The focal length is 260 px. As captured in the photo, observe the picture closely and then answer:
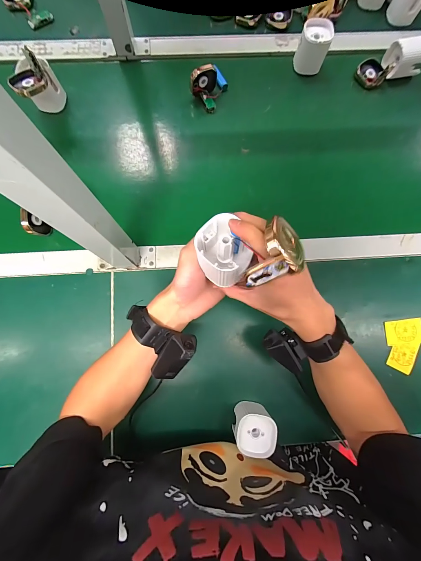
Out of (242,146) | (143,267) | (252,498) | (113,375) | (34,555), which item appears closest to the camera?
(34,555)

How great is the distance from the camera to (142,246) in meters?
0.459

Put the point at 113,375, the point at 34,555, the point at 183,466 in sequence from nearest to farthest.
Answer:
the point at 34,555 < the point at 183,466 < the point at 113,375

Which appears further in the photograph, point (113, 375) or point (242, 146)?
point (242, 146)

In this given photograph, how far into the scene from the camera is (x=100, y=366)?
0.339 meters

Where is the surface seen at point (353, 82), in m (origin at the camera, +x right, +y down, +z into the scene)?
(0.303, -0.421, 0.551)

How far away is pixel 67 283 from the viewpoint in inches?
17.55

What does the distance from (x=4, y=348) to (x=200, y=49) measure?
696mm

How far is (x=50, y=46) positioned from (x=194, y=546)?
821mm

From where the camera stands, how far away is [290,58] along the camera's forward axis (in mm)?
559

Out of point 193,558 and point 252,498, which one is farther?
point 252,498

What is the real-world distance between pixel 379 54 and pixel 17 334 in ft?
2.901

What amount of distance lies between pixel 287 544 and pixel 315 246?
0.433 metres

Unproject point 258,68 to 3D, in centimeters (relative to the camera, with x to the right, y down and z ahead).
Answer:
(10.2, -45.2, 55.3)

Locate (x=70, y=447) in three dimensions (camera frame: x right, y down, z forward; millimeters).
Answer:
(-166, 198, 306)

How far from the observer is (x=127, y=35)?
495 mm

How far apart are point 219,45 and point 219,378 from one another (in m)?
0.675

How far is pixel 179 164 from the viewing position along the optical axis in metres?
0.501

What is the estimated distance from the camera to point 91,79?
0.536 metres

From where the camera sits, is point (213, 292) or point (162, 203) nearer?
point (213, 292)

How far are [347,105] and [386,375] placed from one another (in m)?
0.546

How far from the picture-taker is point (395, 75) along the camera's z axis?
1.725 feet

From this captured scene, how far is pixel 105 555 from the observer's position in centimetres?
19.6
